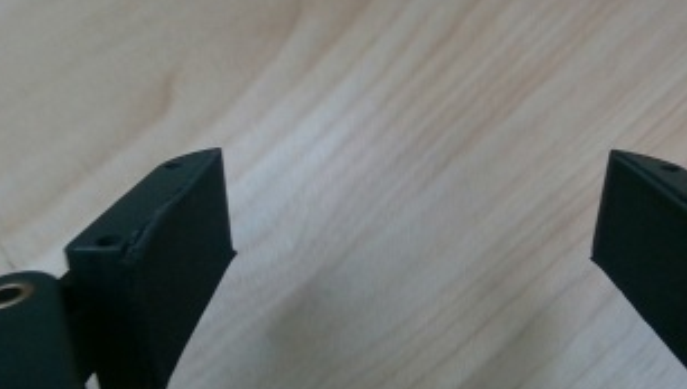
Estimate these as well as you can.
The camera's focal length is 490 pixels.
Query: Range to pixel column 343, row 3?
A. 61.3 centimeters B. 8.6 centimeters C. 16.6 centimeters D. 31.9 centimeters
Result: C.
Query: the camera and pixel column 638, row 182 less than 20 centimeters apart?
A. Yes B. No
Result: A.
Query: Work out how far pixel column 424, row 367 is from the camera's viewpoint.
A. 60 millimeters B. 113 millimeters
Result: B.
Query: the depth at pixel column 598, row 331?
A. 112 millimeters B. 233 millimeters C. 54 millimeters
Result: A.
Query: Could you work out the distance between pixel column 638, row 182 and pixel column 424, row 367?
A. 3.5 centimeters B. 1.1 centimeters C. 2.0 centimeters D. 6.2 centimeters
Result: D.
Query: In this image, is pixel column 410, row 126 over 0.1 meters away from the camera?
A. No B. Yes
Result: B.
